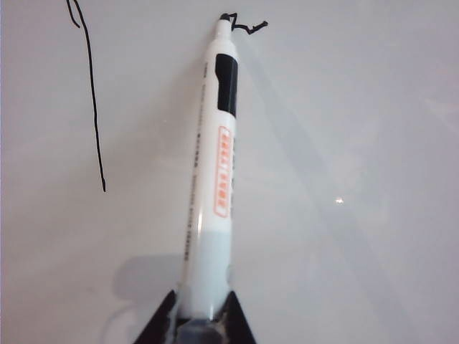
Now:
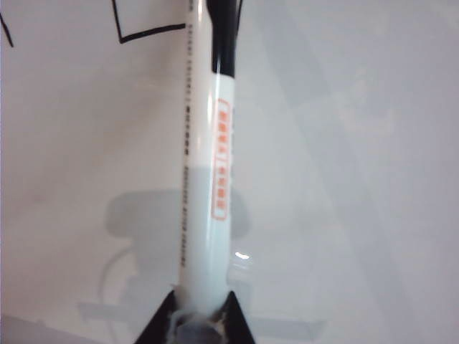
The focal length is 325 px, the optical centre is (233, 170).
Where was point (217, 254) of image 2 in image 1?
moved
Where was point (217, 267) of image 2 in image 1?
moved
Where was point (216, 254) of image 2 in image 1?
moved
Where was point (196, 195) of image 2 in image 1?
moved
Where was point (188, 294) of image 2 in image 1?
moved
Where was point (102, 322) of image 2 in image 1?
out of view
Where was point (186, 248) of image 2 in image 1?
moved
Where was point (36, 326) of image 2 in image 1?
out of view
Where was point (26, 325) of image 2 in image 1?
out of view
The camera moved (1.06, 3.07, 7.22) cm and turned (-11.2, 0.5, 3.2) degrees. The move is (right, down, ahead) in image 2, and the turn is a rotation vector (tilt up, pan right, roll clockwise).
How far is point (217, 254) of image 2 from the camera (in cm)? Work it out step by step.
Same point in image 1: it moved, so can't triangulate
Estimated depth ≈ 8.8 cm
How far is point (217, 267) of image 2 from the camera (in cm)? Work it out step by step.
Same point in image 1: it moved, so can't triangulate
Estimated depth ≈ 8.8 cm
